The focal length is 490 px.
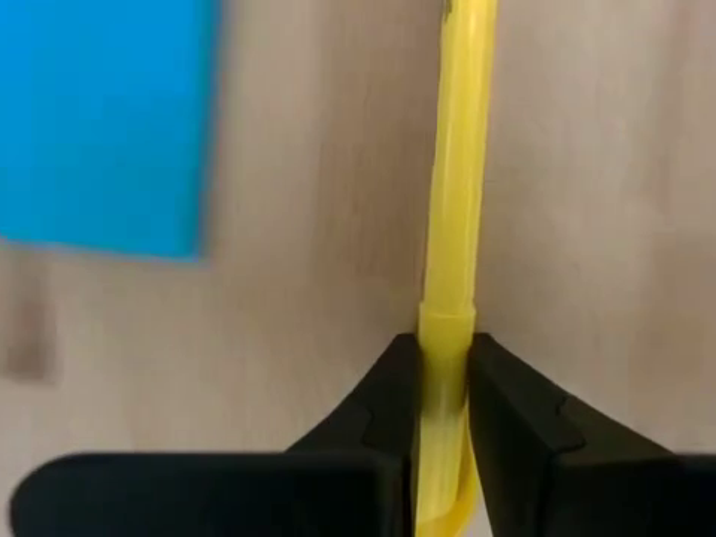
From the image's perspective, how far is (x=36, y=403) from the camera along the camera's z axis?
12.7 centimetres

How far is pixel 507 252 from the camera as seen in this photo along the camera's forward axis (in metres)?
0.103

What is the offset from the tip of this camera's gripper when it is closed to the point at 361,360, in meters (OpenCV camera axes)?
(-0.017, 0.002, 0.005)

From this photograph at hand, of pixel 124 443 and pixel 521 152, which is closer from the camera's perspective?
pixel 521 152

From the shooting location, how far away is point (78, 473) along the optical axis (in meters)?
0.036

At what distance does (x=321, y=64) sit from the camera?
0.099 m

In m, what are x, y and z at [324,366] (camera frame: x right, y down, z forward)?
(-0.008, 0.023, 0.115)

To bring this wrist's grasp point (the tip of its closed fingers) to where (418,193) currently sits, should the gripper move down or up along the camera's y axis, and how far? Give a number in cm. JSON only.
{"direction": "up", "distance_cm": 3.5}

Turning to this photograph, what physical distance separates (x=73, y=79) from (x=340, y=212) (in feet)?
0.200

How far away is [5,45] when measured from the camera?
103 mm

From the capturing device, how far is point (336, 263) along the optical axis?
108mm

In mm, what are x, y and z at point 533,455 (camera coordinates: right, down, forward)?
(23, 24, 61)

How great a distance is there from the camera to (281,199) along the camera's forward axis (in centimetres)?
10.6

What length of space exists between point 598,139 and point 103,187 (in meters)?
0.105

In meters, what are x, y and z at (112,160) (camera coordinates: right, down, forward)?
(-0.052, -0.023, 0.106)

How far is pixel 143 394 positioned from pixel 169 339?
0.017 metres

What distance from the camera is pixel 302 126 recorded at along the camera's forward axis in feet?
0.336

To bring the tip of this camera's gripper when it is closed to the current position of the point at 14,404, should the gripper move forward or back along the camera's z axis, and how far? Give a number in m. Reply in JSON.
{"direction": "forward", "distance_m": 0.020}

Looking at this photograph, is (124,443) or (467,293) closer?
(467,293)

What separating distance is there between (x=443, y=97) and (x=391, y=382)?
53mm

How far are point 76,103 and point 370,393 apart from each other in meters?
0.086

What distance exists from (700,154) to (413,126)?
0.059 meters

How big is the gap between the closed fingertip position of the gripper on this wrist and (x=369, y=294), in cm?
2.0

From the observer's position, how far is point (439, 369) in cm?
9.4
